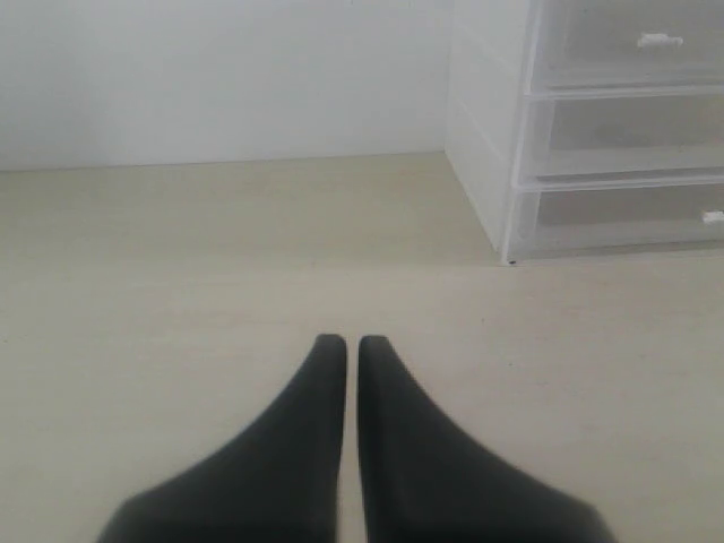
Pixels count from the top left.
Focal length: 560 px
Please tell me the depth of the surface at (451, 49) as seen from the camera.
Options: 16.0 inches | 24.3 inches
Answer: 24.3 inches
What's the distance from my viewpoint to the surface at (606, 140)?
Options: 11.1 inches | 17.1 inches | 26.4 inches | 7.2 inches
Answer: 17.1 inches
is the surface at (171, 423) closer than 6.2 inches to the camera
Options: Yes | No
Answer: No
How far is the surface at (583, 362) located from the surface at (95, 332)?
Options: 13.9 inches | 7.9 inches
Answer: 13.9 inches
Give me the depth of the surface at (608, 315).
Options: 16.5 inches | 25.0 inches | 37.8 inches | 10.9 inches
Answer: 16.5 inches
